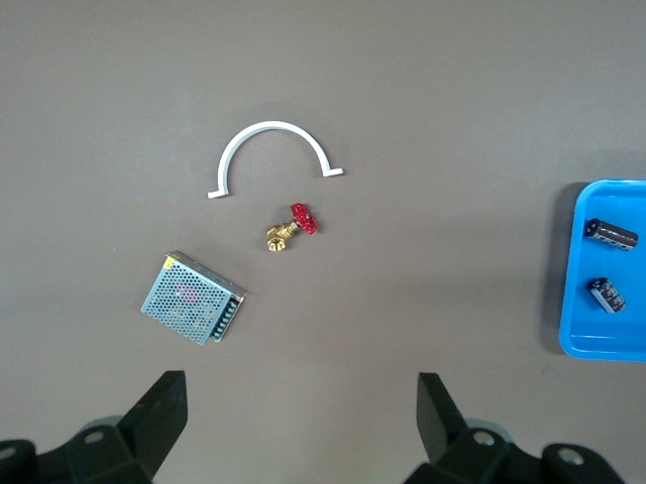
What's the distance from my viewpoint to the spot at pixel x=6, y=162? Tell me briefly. Its depth is about 60.3cm.
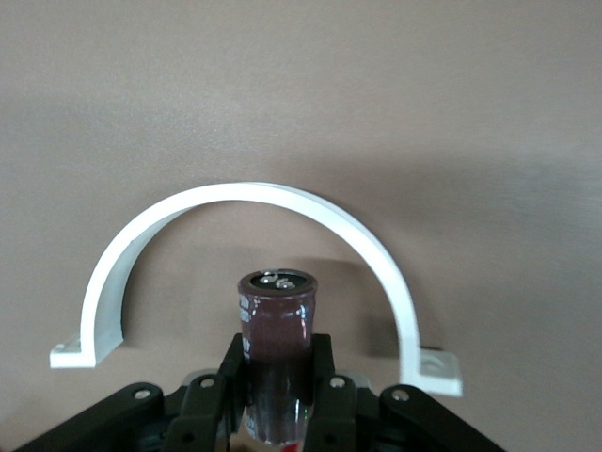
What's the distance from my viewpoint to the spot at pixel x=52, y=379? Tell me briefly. Its depth is about 21.3cm.
